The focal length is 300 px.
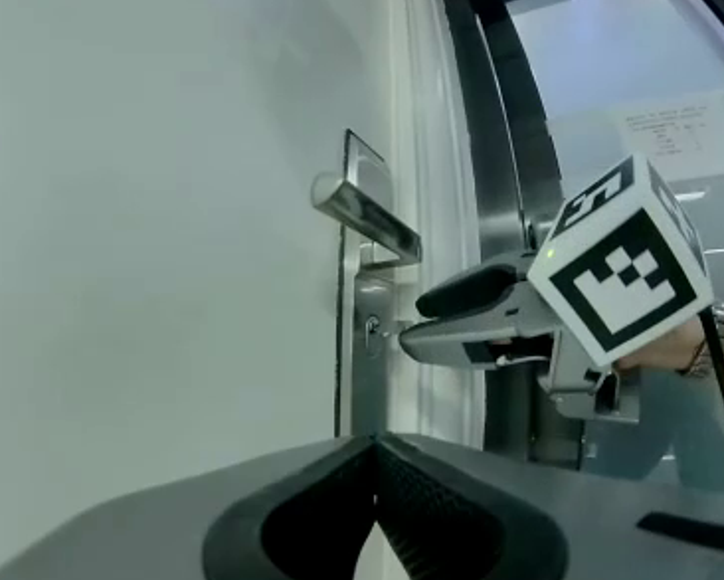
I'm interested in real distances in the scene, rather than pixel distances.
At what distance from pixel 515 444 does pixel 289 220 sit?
0.558 metres

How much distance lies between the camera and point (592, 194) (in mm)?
128

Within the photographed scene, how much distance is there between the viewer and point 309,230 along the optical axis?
23.4 cm

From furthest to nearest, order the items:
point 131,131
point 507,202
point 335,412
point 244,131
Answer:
point 507,202 > point 335,412 > point 244,131 > point 131,131

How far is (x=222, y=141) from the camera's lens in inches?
6.90

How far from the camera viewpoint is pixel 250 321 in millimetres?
184

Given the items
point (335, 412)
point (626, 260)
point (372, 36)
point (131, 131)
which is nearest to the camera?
point (626, 260)

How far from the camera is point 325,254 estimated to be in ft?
0.806

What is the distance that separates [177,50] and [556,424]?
804 millimetres

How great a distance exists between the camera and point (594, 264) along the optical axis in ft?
0.352

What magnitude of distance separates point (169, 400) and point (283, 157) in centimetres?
18.5

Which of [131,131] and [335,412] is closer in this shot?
[131,131]

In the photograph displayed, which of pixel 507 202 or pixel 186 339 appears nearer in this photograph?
pixel 186 339

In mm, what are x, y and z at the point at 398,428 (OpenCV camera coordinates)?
(37, 143, 290)

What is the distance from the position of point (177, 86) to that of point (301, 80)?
12.5 centimetres

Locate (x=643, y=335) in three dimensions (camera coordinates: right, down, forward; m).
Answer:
(0.129, 0.021, 0.105)

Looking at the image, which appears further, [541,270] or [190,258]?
[190,258]

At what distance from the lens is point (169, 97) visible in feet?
0.472

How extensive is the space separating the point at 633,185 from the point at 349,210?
0.142m

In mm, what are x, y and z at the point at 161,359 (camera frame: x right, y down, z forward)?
(-104, 36, 137)

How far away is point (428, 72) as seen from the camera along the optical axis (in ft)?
1.330

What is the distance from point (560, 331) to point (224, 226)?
199mm

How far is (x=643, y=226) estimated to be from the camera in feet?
0.298
